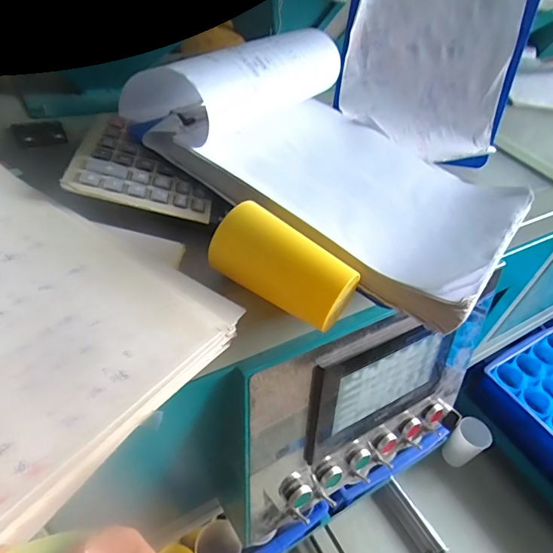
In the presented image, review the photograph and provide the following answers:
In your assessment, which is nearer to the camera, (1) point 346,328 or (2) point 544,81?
(1) point 346,328

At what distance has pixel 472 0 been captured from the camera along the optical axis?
20.13 inches

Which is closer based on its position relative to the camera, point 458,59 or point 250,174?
point 250,174

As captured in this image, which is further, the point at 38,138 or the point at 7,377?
the point at 38,138

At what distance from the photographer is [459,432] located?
829 mm

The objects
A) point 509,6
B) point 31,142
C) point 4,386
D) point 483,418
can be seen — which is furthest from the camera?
point 483,418

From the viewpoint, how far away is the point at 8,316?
10.43 inches

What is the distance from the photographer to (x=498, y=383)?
2.837 feet

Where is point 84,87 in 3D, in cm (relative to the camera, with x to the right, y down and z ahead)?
(-25.9, -25.4, 57.8)

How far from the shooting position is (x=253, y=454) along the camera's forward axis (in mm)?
412

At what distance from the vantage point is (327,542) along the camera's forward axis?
722 millimetres

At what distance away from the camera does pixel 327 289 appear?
0.305 metres

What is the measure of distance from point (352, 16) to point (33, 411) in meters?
0.507

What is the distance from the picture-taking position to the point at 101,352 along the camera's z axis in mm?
255

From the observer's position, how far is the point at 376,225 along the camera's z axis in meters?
0.381

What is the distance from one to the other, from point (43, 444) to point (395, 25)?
0.547 meters

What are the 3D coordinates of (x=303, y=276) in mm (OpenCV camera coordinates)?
(20, 0, 310)

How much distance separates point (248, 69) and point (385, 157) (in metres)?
0.180

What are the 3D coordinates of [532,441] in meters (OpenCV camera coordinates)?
(0.499, 0.323, 0.837)

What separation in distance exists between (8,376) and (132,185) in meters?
0.195

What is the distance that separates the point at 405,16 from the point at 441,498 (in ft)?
2.610

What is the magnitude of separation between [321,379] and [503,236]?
0.202 meters

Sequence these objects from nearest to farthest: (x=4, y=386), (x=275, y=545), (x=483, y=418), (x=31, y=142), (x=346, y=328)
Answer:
(x=4, y=386), (x=346, y=328), (x=31, y=142), (x=275, y=545), (x=483, y=418)
